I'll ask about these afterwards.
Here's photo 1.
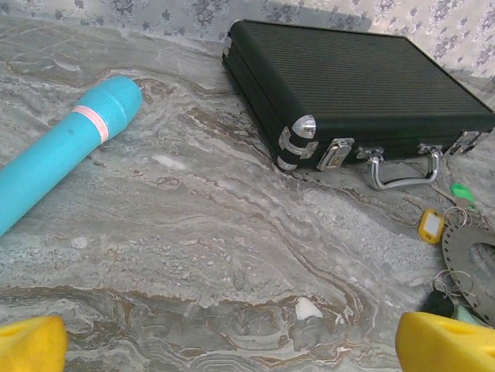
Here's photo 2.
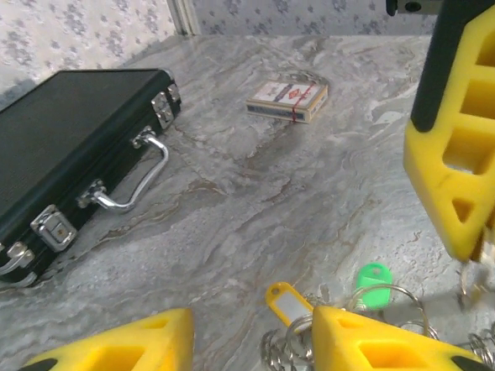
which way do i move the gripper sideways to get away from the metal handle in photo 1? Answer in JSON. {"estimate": "left"}
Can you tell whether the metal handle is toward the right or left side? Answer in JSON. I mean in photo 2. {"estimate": "left"}
